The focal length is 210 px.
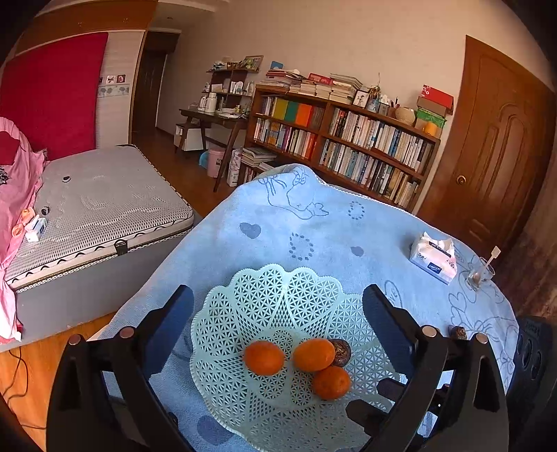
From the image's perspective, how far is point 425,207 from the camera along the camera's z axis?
4.192 feet

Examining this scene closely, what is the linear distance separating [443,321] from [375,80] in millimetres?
1556

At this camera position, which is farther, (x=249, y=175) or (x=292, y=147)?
(x=249, y=175)

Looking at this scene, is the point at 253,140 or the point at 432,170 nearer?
the point at 432,170

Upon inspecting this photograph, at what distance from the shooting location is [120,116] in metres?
2.268

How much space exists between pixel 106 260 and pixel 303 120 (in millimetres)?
1681

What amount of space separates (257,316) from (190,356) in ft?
0.310

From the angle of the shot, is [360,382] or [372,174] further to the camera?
[372,174]

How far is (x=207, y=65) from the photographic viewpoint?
2.498 m

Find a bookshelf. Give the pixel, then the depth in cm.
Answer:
(341,139), 140.2 cm

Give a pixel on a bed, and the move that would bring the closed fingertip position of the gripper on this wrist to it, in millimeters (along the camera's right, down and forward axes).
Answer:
[104, 209], offset (-881, -132, 711)

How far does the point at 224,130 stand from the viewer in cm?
259.4

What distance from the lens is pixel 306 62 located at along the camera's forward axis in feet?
4.853

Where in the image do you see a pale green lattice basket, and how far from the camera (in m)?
[279, 299], 0.252 m

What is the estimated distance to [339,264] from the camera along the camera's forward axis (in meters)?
0.363

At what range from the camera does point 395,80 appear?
41.10 inches

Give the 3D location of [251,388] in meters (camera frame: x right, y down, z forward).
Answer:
(-0.024, 0.157, 0.165)

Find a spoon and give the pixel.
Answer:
(480, 273)

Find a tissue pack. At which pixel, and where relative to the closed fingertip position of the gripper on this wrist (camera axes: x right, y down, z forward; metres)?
[433,257], offset (0.355, 0.032, 0.254)

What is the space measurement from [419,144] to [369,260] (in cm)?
115.0

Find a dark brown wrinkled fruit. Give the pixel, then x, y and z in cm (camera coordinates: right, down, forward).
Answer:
[340,352], at (7.2, 13.9, 20.2)

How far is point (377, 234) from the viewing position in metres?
0.476

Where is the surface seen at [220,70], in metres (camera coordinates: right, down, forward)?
(-0.699, -1.980, 2.091)
